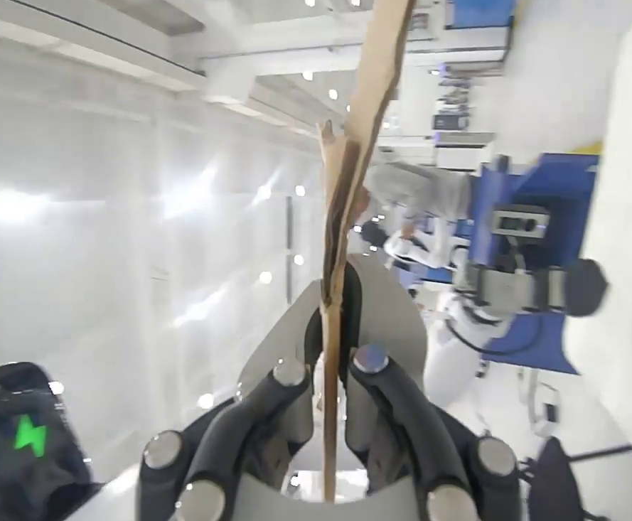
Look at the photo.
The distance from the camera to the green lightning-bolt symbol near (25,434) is 42.7 centimetres.
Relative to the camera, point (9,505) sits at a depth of 38.6 centimetres.
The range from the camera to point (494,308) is 38.5 centimetres.
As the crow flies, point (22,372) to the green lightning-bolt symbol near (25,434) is 9.3 centimetres.
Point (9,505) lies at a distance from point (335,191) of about 58.9 centimetres.
